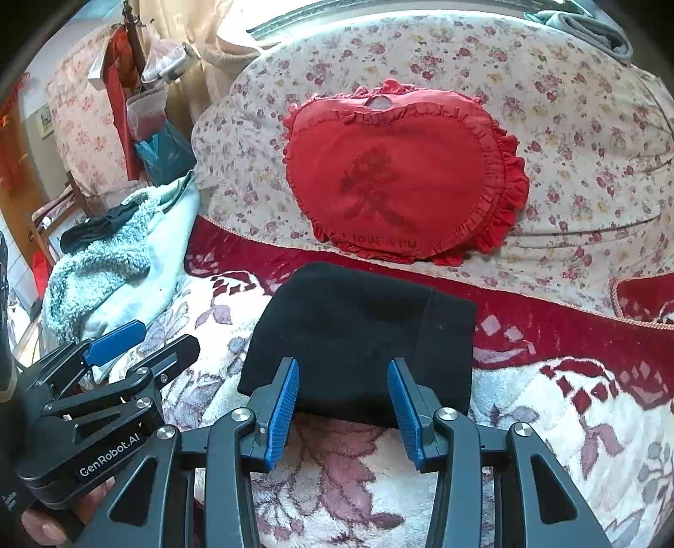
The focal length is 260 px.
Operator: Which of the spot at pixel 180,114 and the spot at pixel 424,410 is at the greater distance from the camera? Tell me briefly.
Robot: The spot at pixel 180,114, I'd say.
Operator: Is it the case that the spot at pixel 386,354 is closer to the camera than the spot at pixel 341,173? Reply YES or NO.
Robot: YES
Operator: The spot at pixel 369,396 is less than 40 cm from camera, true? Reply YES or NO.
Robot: YES
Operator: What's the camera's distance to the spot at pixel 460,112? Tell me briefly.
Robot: Around 25.8 cm.
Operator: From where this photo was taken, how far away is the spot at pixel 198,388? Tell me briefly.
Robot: Looks like 27.0 cm.
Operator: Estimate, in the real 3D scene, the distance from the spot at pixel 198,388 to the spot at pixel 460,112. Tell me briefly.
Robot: 49.4 cm
